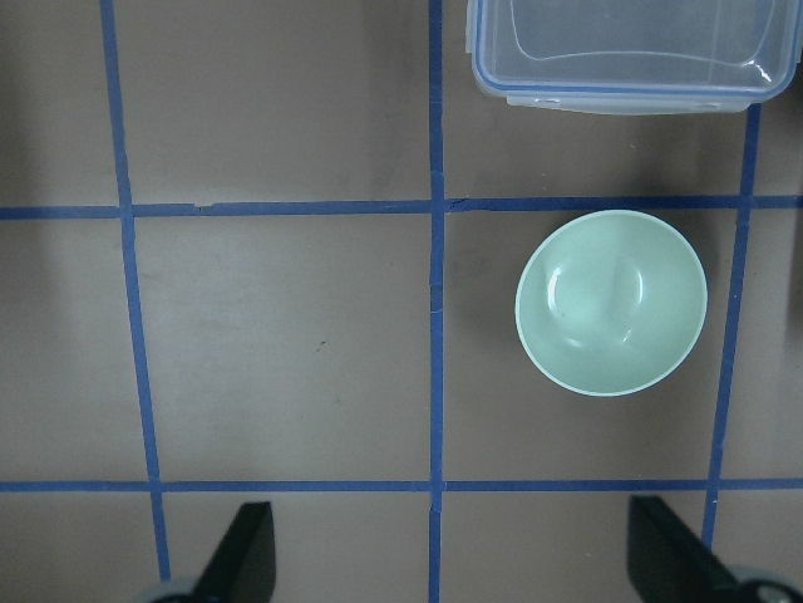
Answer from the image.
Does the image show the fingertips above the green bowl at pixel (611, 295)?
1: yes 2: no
2
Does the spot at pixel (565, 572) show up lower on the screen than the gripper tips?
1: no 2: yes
2
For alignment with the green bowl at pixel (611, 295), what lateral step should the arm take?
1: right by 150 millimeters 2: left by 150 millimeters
1
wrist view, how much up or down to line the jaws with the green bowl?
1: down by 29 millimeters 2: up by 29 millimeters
2
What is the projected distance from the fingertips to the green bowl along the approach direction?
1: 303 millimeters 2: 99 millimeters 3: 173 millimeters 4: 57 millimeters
1
